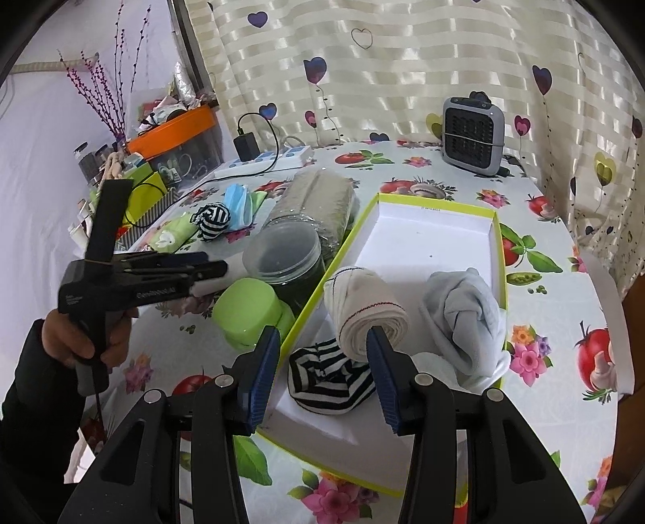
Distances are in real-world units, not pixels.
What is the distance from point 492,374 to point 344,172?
40.8cm

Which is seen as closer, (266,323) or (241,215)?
(266,323)

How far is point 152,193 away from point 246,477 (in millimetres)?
676

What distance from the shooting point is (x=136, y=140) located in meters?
0.512

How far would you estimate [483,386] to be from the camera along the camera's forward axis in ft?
0.374

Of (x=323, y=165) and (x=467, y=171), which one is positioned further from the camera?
(x=323, y=165)

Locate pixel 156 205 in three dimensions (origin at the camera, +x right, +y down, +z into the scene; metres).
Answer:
(-0.425, -0.168, 0.522)

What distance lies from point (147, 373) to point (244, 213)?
0.259 m

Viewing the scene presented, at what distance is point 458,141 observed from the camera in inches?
13.52

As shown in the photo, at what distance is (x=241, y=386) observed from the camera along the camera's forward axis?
7.5 centimetres

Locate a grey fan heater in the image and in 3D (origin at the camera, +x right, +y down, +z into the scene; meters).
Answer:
(472,141), at (0.256, -0.218, 0.321)

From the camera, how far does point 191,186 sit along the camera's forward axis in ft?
2.086

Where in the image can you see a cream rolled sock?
(363, 310)

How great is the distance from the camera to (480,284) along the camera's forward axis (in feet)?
0.432

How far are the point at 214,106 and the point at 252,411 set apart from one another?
2.590ft

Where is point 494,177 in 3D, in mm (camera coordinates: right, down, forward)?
(313, -168, 344)

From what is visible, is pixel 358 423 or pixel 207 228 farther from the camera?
pixel 207 228

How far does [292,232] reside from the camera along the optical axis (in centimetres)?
22.2

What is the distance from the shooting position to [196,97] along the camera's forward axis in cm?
53.6
